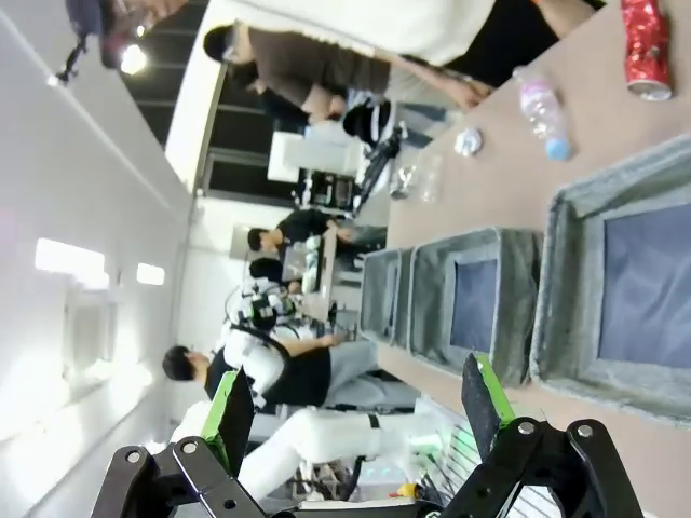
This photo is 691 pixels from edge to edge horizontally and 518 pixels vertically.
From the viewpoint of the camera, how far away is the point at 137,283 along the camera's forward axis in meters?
3.853

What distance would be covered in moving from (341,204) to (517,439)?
5303mm

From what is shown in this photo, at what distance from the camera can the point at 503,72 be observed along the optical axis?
27.06 inches

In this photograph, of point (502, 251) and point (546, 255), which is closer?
point (546, 255)

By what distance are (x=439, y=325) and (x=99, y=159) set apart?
2999 mm

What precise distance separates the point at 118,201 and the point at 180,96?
10.117 feet

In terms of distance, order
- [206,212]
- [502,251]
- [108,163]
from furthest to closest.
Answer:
[206,212] → [108,163] → [502,251]

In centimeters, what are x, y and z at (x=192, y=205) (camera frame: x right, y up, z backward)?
(-241.1, 101.4, -603.7)

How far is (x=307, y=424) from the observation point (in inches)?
35.33

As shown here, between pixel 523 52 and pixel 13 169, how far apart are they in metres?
2.293

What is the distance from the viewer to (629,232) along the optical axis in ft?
1.127

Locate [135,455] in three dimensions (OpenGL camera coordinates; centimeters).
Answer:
(-5.5, -5.0, -8.7)

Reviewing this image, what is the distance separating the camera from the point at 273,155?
5428mm

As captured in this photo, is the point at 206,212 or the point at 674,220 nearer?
the point at 674,220

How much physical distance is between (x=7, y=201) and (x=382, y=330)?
1.993 m

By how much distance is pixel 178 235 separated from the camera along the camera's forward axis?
5.649 meters

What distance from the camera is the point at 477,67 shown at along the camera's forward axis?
697mm

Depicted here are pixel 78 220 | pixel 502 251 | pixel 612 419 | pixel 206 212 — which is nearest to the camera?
pixel 612 419

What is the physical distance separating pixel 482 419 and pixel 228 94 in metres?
6.869

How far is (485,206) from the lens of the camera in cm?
67.1

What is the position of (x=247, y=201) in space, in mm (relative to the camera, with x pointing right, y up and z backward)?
(-1522, 1083, -6212)

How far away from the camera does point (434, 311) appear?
0.758 meters

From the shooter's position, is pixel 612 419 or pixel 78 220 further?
pixel 78 220
